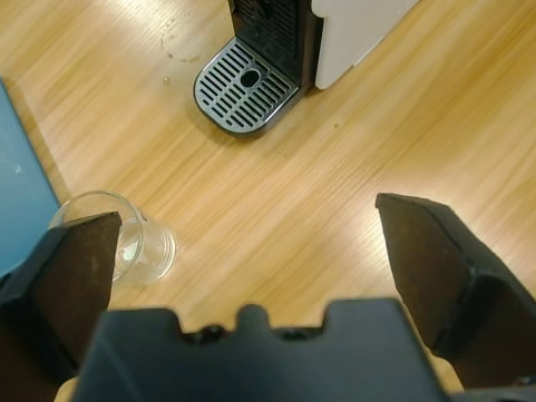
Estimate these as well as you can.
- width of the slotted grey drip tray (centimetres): 8.3
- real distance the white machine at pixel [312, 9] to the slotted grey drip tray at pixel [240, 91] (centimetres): 11.0
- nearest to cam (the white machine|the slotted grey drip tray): white machine
